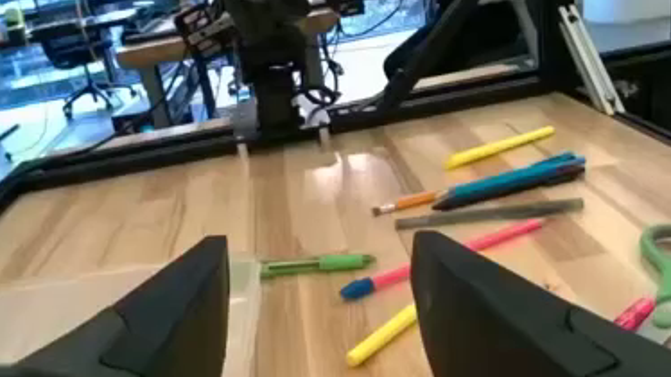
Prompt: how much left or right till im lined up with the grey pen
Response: right by 20.4 centimetres

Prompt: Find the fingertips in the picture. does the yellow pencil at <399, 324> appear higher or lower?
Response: lower

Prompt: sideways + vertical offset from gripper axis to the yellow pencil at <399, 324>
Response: right by 7.0 centimetres / down by 17.1 centimetres

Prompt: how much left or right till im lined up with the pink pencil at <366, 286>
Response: right by 5.6 centimetres

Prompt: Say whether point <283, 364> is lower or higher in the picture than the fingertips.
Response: lower

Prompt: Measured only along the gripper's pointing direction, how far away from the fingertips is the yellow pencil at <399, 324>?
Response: 21.9 centimetres

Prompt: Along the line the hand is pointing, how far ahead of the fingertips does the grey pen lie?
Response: 34.1 centimetres

